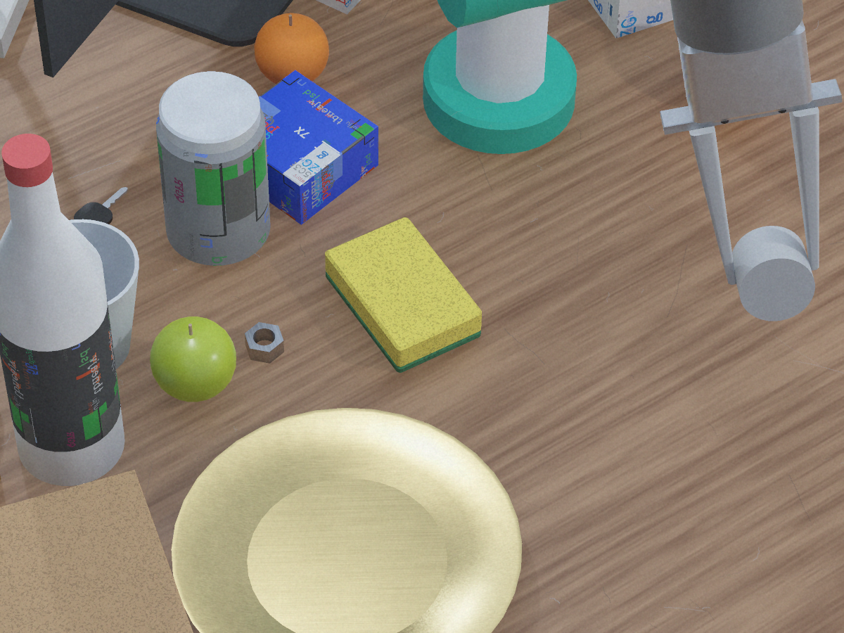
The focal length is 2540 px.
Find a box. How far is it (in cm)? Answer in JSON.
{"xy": [313, 146], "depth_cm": 193.9}
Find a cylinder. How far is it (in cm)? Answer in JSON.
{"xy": [773, 273], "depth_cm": 155.1}
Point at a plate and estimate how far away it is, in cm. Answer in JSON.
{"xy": [347, 531], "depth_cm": 176.1}
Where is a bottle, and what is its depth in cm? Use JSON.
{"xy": [55, 330], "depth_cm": 165.8}
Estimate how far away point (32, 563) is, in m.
1.659
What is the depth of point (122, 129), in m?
2.011
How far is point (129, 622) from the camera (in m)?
1.630
